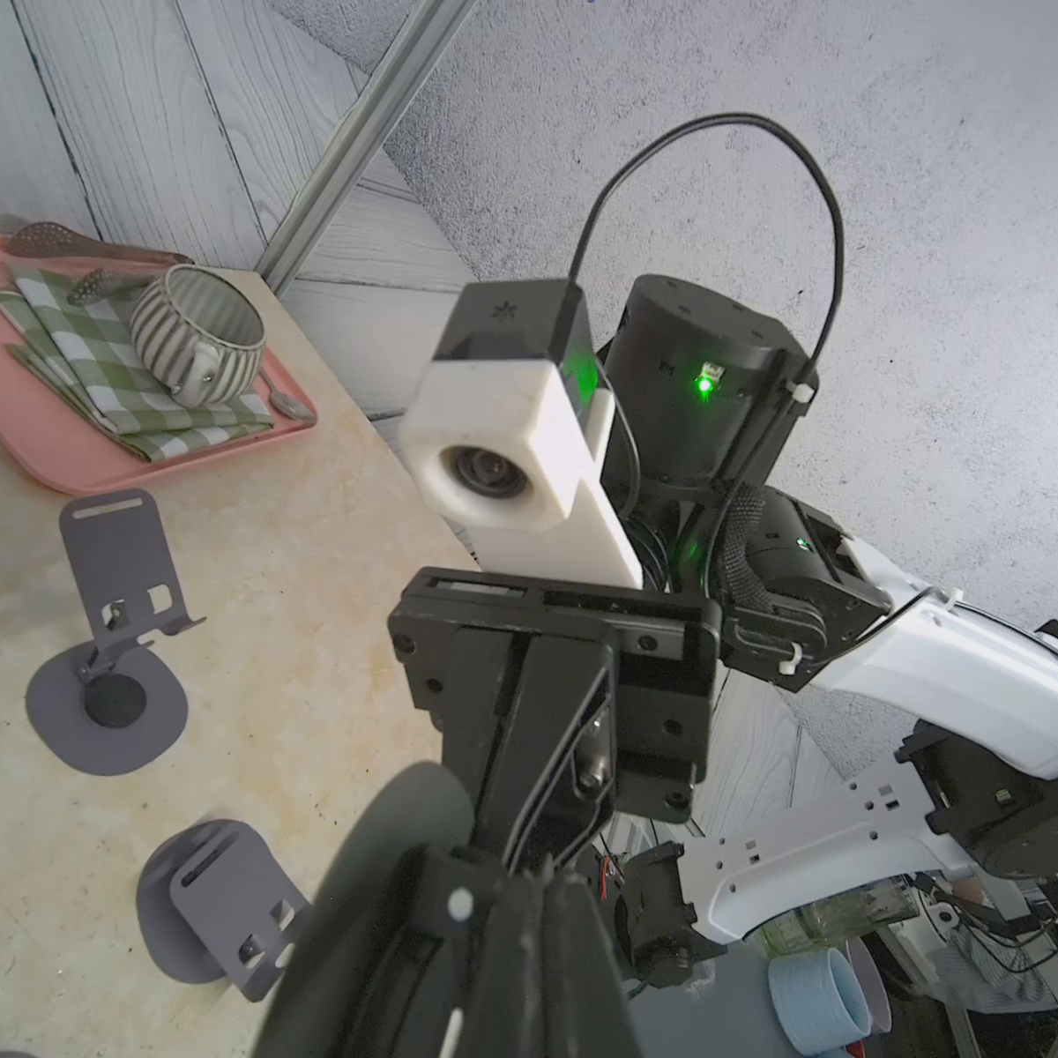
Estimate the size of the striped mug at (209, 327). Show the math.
Real size ≈ 11.0 cm
Edge pixels: (154, 376), (245, 296)
Size in pixels = √((245 - 154)² + (376 - 296)²) = 121 px
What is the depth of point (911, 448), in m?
0.60
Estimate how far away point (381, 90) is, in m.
0.62
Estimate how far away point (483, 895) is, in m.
0.11
